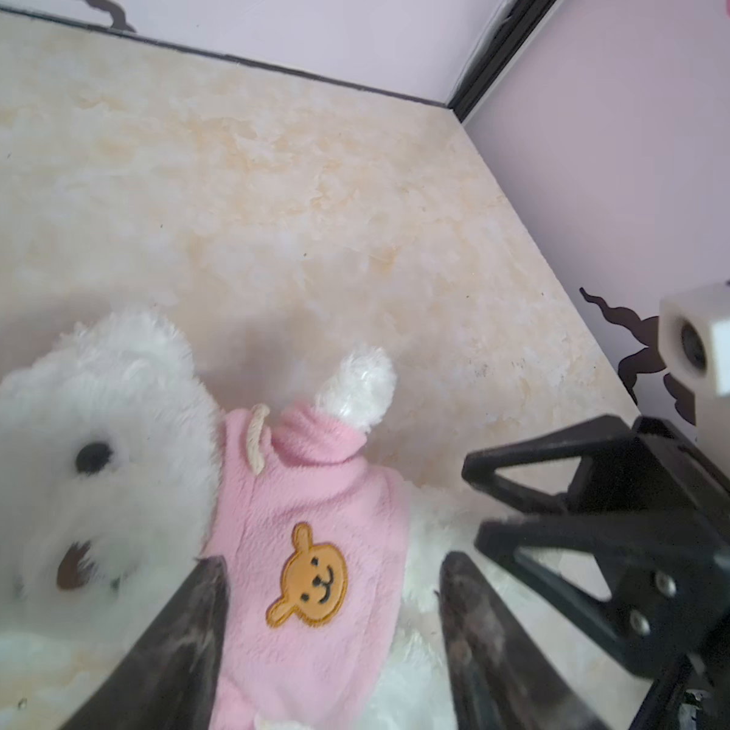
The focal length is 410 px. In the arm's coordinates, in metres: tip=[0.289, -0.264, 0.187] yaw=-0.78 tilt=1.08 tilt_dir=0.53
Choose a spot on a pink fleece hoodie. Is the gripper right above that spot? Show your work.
Pink fleece hoodie: at (309, 533)
Where the gripper would land: (188, 606)
Offset right in the image ≈ 0.033 m
Offset up in the image ≈ 0.025 m
Image right, in the arm's axes = (cos(yaw), sin(yaw)) = (cos(-0.78), sin(-0.78)) = (0.711, -0.703)
Image up, in the arm's axes = (-sin(yaw), cos(yaw)) = (0.703, 0.711)
Move = offset right × image right + offset up × image up = 0.033 × (0.711, -0.703) + 0.025 × (0.703, 0.711) = (0.041, -0.005) m
New position = tip + move = (0.289, -0.264) + (0.041, -0.005) = (0.330, -0.269) m
Distance to move = √(0.041² + (-0.005)²) = 0.041 m
Lined up (within 0.02 m)? 0.041 ≥ 0.02, so no
